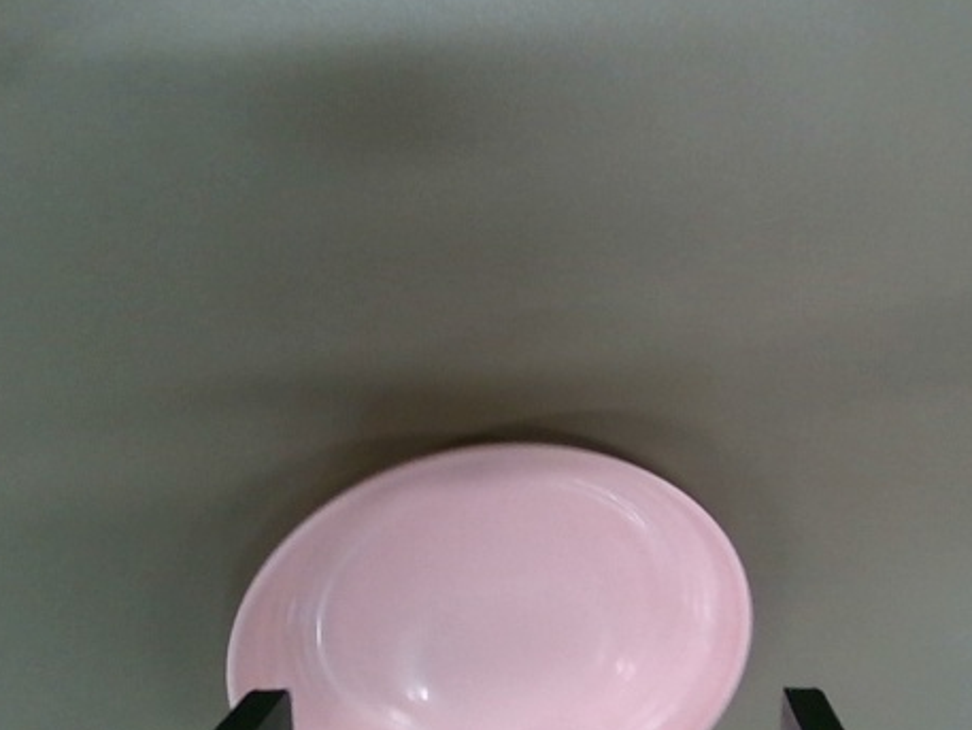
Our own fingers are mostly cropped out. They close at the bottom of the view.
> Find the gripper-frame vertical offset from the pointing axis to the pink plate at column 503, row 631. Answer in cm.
It's 4.8 cm down.
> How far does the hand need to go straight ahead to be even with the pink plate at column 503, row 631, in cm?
It's 16.6 cm.
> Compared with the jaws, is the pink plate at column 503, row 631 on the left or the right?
That's left.
